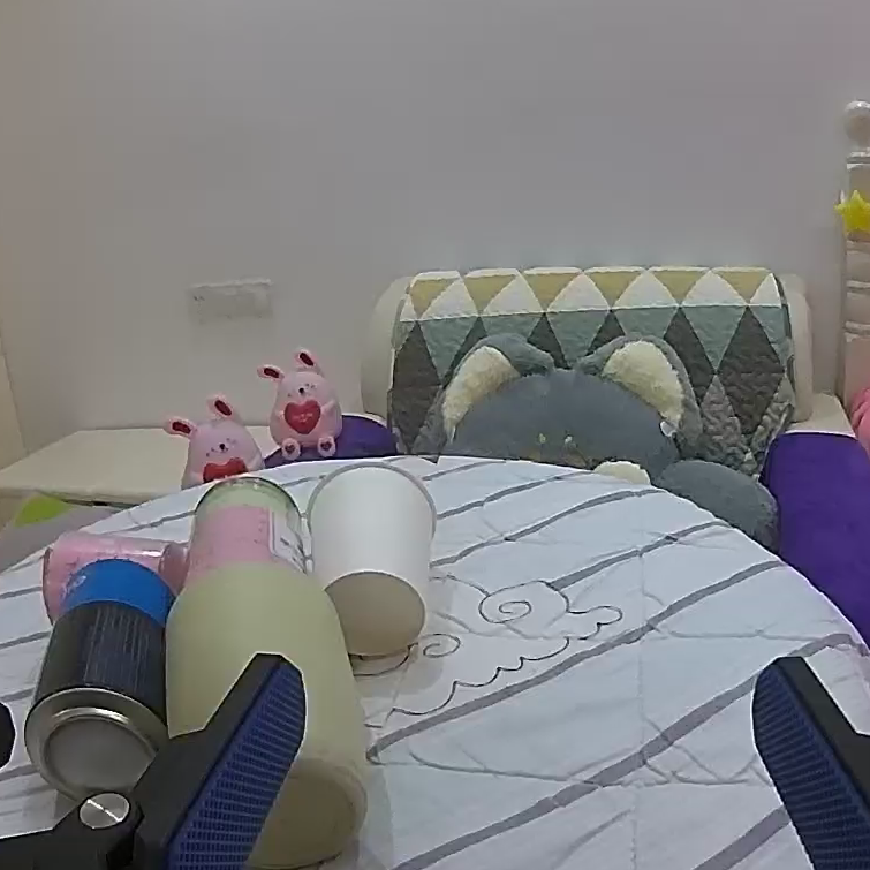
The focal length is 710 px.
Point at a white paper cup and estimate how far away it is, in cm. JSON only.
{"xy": [368, 516], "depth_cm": 34.3}
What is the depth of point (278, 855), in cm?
20.3
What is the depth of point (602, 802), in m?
0.232
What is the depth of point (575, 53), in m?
1.086
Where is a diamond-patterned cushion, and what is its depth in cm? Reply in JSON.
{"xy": [726, 324], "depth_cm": 105.8}
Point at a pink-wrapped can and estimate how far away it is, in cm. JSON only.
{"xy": [74, 547], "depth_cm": 31.8}
